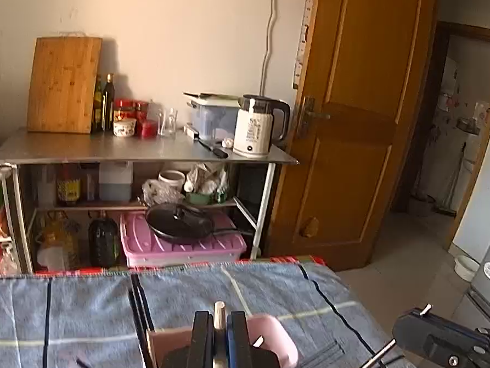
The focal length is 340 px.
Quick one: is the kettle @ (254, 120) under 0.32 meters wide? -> Yes.
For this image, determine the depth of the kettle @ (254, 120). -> 1.24 meters.
